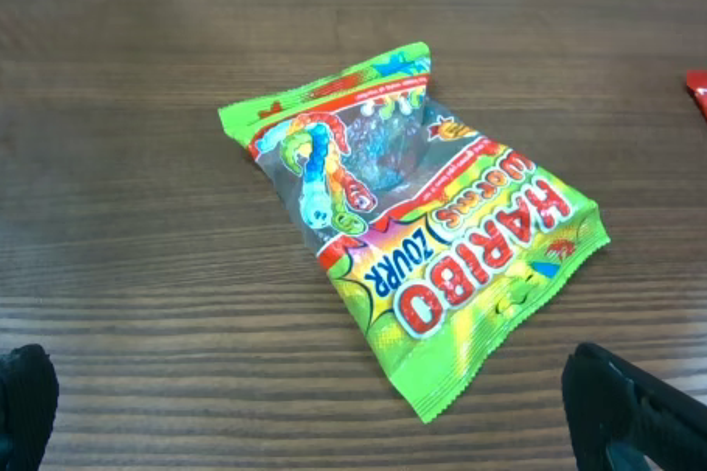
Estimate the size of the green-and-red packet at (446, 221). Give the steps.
True span ≈ 16.4 cm
Endpoints: (346, 70), (515, 325)
Span in the image = √((515 − 346)² + (325 − 70)²) = 306 px
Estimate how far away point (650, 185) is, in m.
0.309
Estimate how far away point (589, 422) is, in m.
0.087
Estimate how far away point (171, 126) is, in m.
0.298
